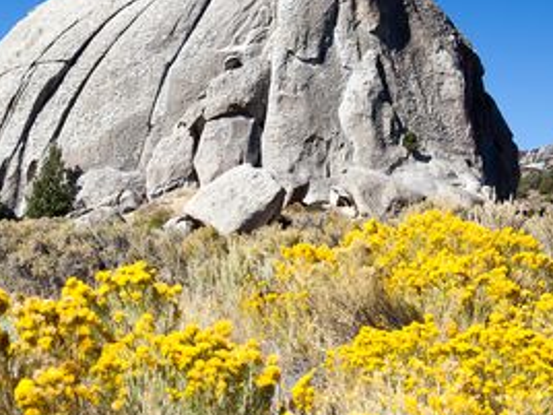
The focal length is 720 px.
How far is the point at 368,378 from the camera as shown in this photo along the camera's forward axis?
3315 mm

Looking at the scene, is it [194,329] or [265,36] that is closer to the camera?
[194,329]

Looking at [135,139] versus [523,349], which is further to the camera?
[135,139]

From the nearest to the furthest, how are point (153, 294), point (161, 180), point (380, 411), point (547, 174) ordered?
point (380, 411) < point (153, 294) < point (161, 180) < point (547, 174)

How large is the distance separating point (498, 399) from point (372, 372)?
59 cm

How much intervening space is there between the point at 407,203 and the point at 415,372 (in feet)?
69.4

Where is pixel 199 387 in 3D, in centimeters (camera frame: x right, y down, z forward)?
(-31, 70, 281)

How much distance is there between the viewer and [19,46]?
3134cm

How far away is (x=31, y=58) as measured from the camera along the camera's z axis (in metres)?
30.4

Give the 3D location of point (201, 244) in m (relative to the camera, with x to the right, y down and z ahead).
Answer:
(-1.14, 0.55, 10.68)

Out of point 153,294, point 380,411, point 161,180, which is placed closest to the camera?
point 380,411

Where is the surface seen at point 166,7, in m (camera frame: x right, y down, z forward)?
(-4.89, -8.88, 31.16)

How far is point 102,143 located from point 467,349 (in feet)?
88.6

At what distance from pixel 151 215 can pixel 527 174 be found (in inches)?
1495

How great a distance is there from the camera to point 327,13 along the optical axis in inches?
1198

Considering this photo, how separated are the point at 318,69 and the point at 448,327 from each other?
26.2 m

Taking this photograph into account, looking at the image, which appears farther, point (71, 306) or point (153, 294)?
point (153, 294)

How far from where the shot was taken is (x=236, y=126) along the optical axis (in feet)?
92.3

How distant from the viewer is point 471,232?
616 cm

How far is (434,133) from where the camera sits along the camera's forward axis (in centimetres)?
3016

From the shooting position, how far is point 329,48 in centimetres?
3019

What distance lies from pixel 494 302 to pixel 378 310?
32.3 inches

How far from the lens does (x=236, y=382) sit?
117 inches
